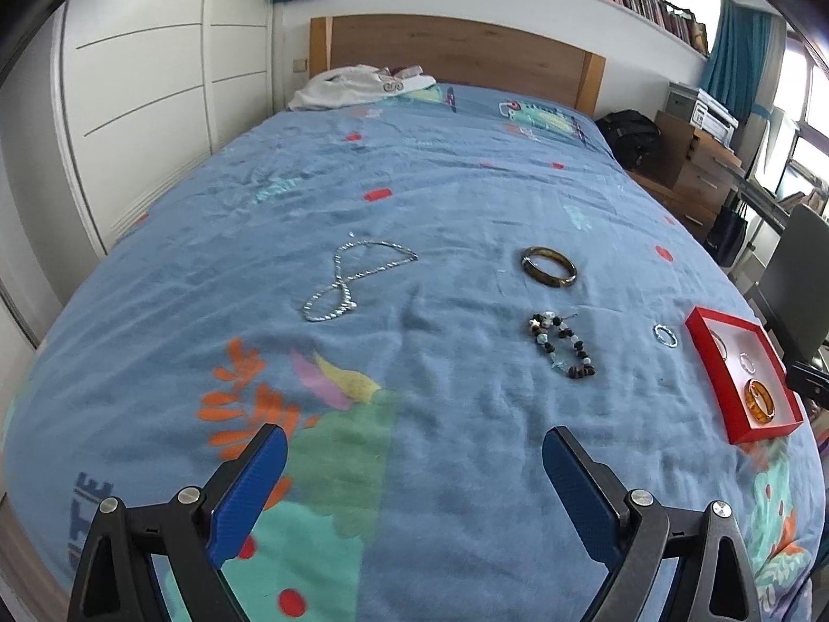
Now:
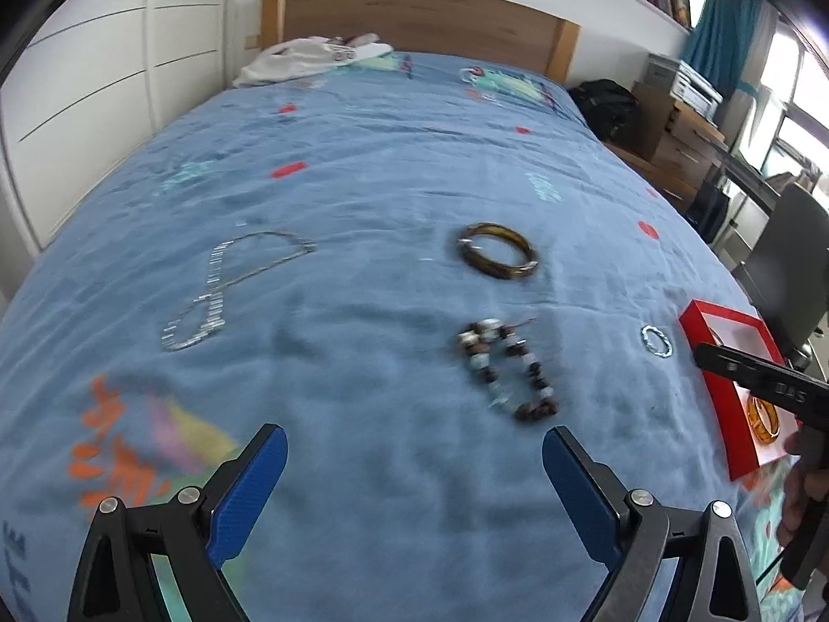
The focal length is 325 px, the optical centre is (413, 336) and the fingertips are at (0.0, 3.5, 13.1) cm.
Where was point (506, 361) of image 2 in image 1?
[559, 340]
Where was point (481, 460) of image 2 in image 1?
[548, 400]
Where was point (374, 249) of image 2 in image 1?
[463, 261]
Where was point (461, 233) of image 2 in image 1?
[522, 254]
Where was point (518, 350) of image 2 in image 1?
[567, 333]
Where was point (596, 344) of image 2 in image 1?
[619, 334]
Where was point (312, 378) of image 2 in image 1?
[433, 343]
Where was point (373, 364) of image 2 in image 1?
[474, 337]
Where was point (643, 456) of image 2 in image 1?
[654, 408]
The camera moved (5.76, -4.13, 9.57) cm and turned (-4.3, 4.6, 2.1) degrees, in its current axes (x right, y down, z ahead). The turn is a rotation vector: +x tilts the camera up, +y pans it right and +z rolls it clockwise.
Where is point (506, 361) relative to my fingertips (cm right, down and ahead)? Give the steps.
Same point in image 1: (559, 340)
Lens distortion: small
Corrected for the turn = (559, 340) rotated by (4.3, -4.6, -2.1) degrees = (529, 311)
Disparity in y = 311 − 361 = -50 px
Pixels from centre = 311 − 336 = -25 px
Depth = (focal length × move down − pixels from centre × move ahead) ÷ disparity = (325 × (-4.13) − (-25) × 9.57) ÷ (-50) = (-1342.25 − (-239.25)) ÷ (-50) = -1103 ÷ (-50) = 22.1 cm
Right of the camera ≈ 6.5 cm
Down from the camera ≈ 1.8 cm
From the fingertips = (right, down, depth) − fingertips = (6.5, 1.8, 22.1) − (0.0, 3.5, 13.1) = (6.5, -1.7, 9.0) cm
Would the fingertips close on that exact spot? no
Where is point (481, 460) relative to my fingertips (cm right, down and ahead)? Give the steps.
Same point in image 1: (548, 400)
Lens distortion: small
Corrected for the turn = (548, 400) rotated by (4.3, -4.6, -2.1) degrees = (519, 369)
Disparity in y = 369 − 460 = -91 px
Pixels from centre = 369 − 336 = 33 px
Depth = (focal length × move down − pixels from centre × move ahead) ÷ disparity = (325 × (-4.13) − 33 × 9.57) ÷ (-91) = (-1342.25 − 315.81) ÷ (-91) = -1658.06 ÷ (-91) = 18.2 cm
Right of the camera ≈ 4.0 cm
Down from the camera ≈ 7.5 cm
From the fingertips = (right, down, depth) − fingertips = (4.0, 7.5, 18.2) − (0.0, 3.5, 13.1) = (4.0, 4.0, 5.1) cm
Would the fingertips close on that exact spot? no
